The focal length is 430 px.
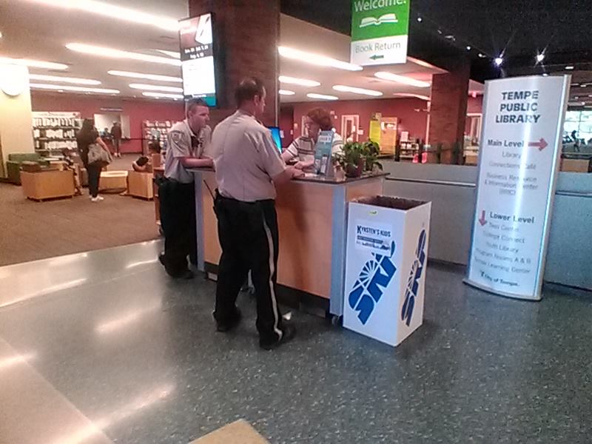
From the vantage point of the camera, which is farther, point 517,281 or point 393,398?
point 517,281

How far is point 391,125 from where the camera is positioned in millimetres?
17344

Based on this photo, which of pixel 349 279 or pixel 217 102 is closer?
pixel 349 279

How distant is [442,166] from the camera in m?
4.22

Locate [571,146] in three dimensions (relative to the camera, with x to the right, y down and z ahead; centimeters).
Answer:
(438, -121, 685)

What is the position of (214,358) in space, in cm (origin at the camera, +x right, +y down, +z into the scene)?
(-47, 80, 252)

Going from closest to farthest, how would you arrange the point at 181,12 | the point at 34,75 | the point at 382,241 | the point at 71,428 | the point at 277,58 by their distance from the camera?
the point at 71,428 < the point at 382,241 < the point at 277,58 < the point at 181,12 < the point at 34,75

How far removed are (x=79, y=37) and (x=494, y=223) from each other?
647 centimetres

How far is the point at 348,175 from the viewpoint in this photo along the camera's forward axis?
2924 millimetres

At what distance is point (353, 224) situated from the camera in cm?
273

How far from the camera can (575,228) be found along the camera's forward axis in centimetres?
355

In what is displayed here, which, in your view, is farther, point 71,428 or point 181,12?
point 181,12

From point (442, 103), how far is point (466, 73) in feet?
2.33

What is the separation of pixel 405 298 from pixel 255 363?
990 mm

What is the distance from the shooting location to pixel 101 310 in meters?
3.16

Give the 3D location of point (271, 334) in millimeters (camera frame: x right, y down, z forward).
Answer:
(-148, 690, 2652)

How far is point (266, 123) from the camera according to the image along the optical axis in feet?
14.1

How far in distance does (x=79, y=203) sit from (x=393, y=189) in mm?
5781

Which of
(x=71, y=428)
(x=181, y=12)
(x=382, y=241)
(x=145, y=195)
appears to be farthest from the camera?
(x=145, y=195)

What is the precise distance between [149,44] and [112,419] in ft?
21.0

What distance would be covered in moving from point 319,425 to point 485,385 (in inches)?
37.5

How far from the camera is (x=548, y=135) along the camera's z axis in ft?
10.4

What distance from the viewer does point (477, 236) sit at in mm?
3654
